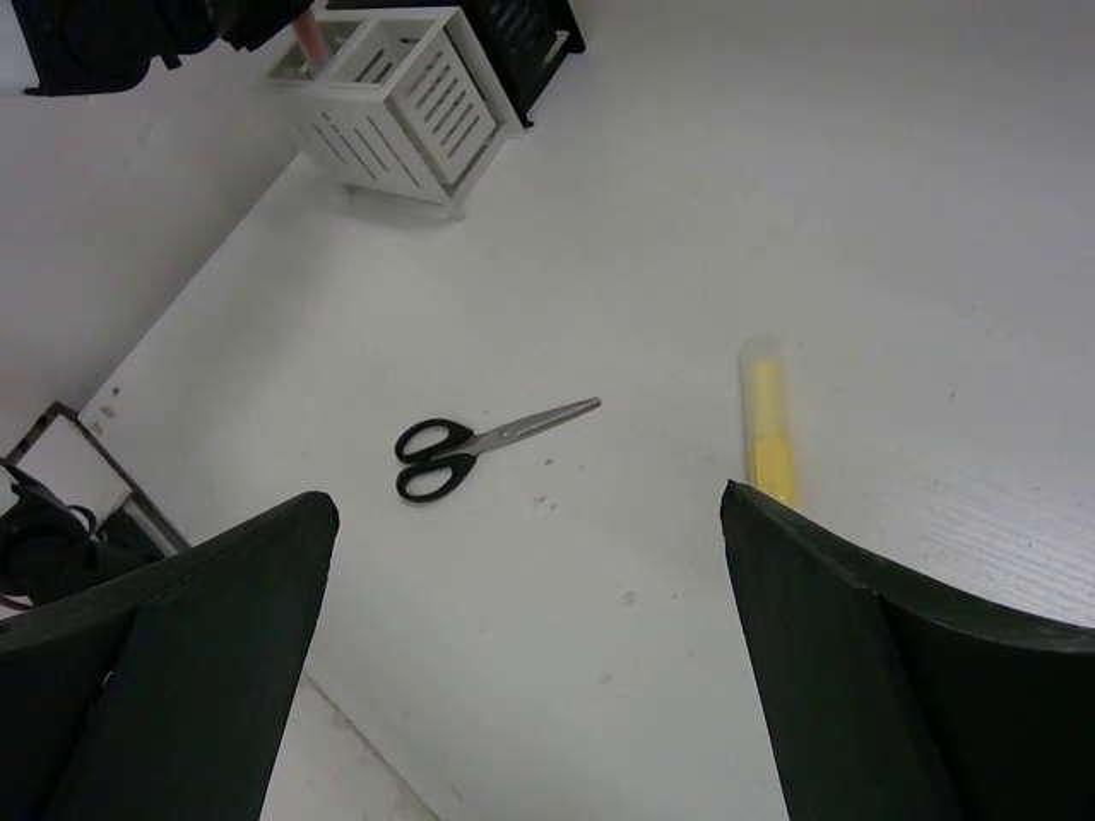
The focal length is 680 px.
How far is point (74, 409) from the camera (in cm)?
74.3
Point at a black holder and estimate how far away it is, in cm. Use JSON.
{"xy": [519, 33], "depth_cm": 59.1}
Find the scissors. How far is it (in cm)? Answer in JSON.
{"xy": [457, 452], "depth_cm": 48.2}
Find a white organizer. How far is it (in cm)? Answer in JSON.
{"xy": [408, 115], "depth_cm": 53.0}
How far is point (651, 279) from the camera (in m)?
0.489
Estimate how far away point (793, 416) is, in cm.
39.9
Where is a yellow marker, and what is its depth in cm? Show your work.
Location: (762, 358)
Opposite edges: (747, 425), (788, 421)
Size in pixels = √((788 − 747)² + (425 − 421)²) = 41 px
Real size ≈ 2.3 cm
Depth = focal length × real size / size in pixels = 680 × 2.3 / 41 = 38.1 cm
